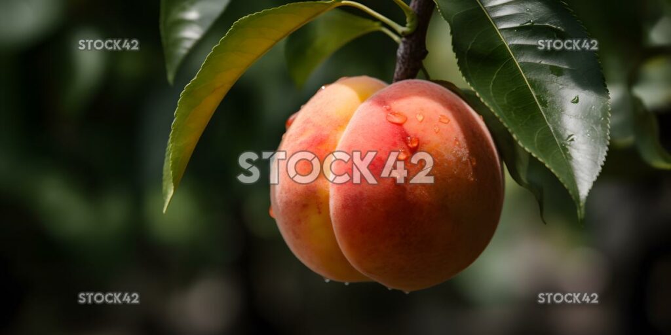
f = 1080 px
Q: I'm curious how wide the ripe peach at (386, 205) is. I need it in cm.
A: 7.3
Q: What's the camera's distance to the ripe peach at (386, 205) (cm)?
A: 33.5
